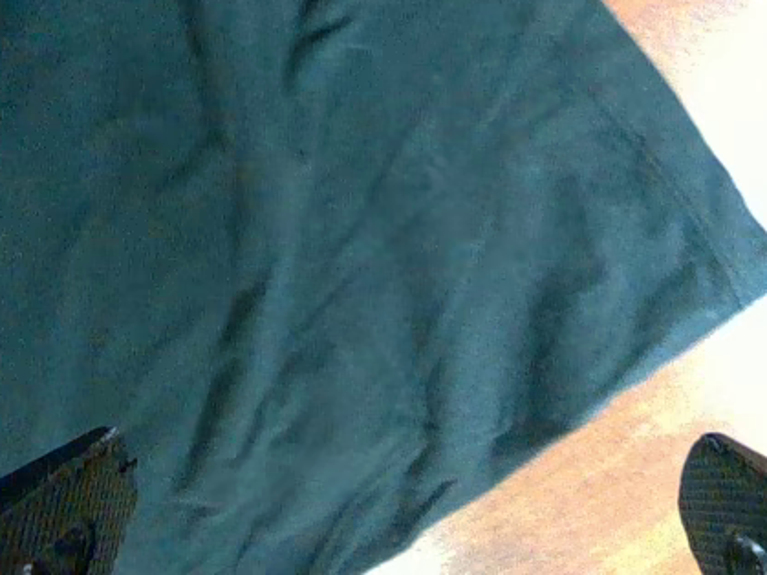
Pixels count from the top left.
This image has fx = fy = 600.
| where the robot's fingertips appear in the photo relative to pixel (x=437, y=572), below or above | above |
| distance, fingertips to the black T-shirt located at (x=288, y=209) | 17.4 centimetres |
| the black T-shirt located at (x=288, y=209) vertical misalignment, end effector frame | down by 2.1 centimetres |
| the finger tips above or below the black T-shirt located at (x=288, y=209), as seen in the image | below |
